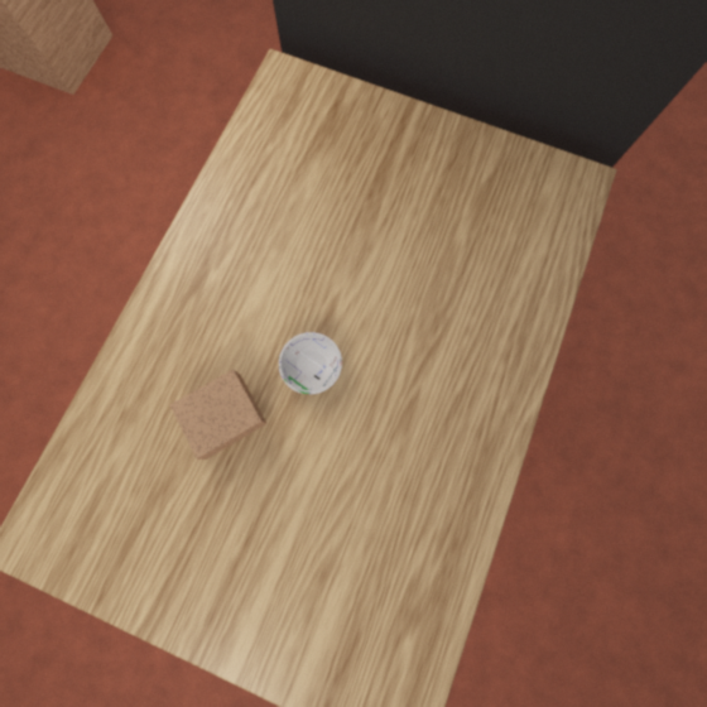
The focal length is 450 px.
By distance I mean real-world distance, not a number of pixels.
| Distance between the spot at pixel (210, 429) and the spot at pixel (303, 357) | 6.0 inches |
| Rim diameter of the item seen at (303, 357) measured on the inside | 3.1 inches |
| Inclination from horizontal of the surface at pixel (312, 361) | 0 deg |
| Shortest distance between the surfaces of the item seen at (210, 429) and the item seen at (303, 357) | 1.9 inches |
